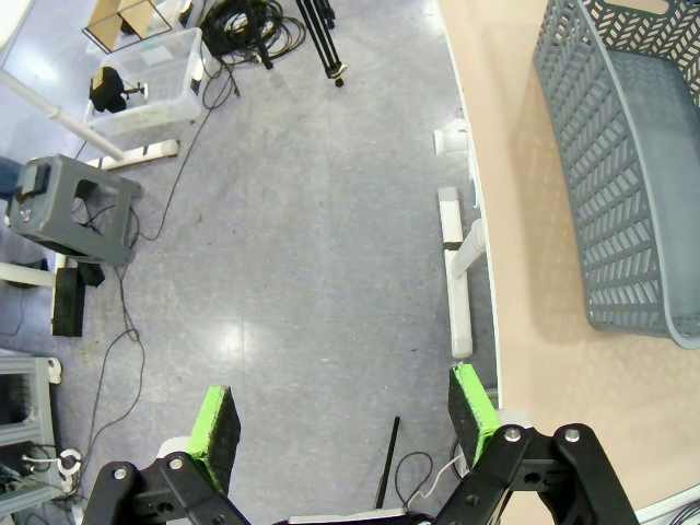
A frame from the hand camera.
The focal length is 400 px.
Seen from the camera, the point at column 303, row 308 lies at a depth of 1.2 m.
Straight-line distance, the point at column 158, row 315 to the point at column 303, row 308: 0.5 m.
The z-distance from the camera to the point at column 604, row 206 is 0.2 m.
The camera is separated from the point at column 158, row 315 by 1.3 m.
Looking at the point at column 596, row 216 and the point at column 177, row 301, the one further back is the point at column 177, row 301.
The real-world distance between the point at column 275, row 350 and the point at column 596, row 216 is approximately 1.1 m.
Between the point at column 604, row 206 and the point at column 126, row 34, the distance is 1.9 m.
